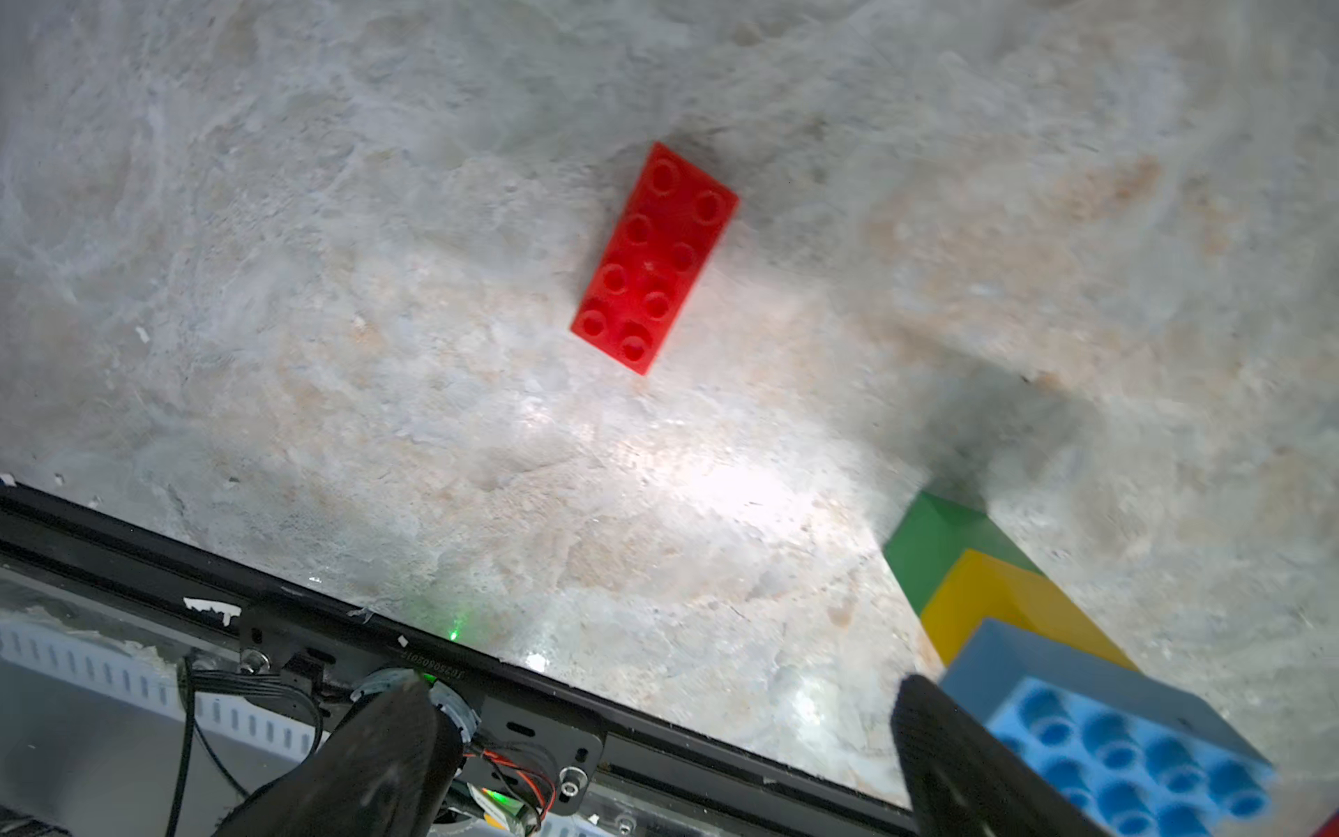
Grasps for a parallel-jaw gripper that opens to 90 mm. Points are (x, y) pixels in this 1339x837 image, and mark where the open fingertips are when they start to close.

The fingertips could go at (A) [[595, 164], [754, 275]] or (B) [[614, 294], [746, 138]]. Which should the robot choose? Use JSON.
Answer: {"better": "A", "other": "finger_hits_object"}

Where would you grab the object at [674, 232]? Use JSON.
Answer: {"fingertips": [[587, 224], [717, 306]]}

